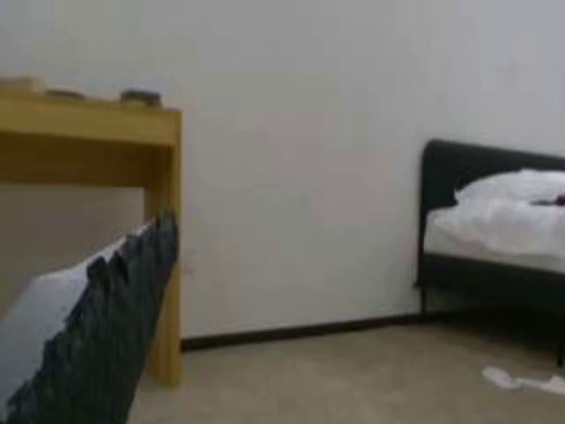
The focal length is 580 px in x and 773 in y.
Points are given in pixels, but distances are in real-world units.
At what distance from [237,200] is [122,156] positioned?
61.5cm

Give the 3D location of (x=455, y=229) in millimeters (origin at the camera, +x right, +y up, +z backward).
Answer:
(951, -69, -3070)

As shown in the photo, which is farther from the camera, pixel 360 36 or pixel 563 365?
pixel 360 36

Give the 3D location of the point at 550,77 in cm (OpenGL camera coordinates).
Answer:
(188.0, 71.4, -385.2)

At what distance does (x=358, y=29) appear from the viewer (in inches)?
122.41

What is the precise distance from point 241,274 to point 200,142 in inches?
19.60

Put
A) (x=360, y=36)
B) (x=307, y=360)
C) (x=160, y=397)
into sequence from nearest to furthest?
(x=160, y=397), (x=307, y=360), (x=360, y=36)

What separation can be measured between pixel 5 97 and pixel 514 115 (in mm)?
2956

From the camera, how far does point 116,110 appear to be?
7.115 ft

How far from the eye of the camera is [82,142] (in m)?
2.251

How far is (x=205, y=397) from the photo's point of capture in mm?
2109

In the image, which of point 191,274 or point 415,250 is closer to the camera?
point 191,274

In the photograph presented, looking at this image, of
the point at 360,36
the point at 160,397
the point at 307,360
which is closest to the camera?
the point at 160,397

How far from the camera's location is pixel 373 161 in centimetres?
316.6

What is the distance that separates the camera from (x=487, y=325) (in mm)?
3285

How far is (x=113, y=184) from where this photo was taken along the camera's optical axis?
2.461 meters

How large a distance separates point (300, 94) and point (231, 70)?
1.215 feet

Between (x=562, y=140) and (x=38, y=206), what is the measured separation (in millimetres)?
3326

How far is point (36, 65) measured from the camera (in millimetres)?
2409

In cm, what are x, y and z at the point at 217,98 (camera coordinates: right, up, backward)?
(-28.6, 39.0, -275.3)

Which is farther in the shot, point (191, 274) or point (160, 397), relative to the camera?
point (191, 274)

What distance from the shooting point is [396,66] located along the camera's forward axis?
10.609 ft

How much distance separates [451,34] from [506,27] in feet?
1.647
